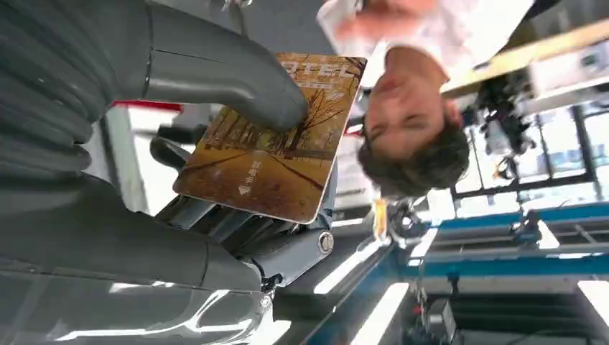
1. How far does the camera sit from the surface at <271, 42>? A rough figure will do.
2.7 metres
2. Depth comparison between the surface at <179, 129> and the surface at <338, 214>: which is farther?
the surface at <338, 214>
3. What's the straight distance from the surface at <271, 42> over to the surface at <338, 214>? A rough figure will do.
5.2 metres
